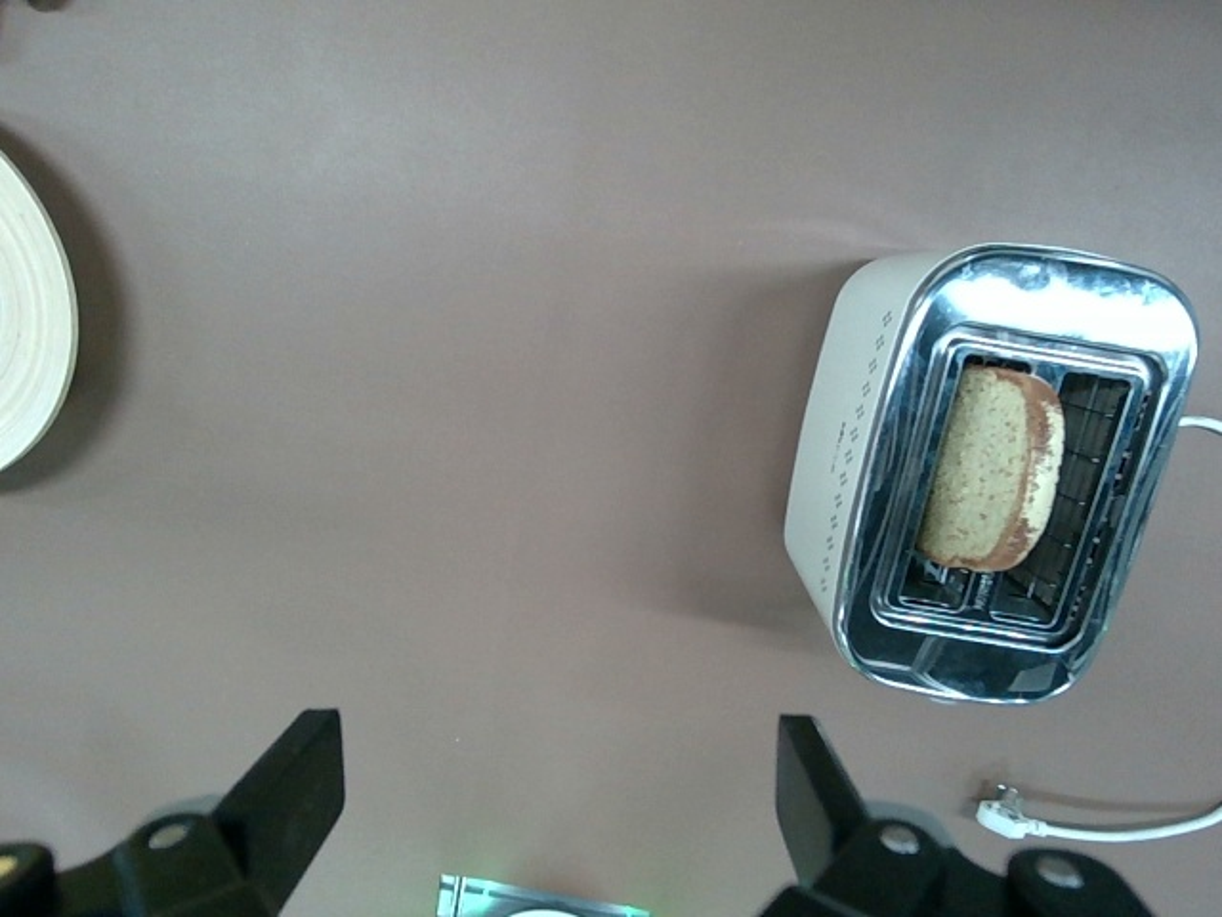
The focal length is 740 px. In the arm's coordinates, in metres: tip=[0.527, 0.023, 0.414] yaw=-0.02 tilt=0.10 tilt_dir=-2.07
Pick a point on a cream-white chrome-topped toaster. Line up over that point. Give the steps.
Cream-white chrome-topped toaster: pixel (1096, 325)
Spot straight below the gripper: (621, 428)
Error right in the image ≈ 0.245 m
Error up in the image ≈ 0.082 m
Image right, in the arm's axes = (cos(yaw), sin(yaw)) = (cos(-0.02), sin(-0.02)) = (1.000, -0.020)
Image up, in the arm's axes = (-sin(yaw), cos(yaw)) = (0.020, 1.000)
Move = error right × image right + error up × image up = 0.245 × (1.000, -0.020) + 0.082 × (0.020, 1.000) = (0.247, 0.077) m
Goal = tip + move = (0.527, 0.023) + (0.247, 0.077) = (0.774, 0.100) m
Length of the move = √(0.247² + 0.077²) = 0.259 m
Lined up before moving (within 0.02 m)? 0.259 ≥ 0.02, so no
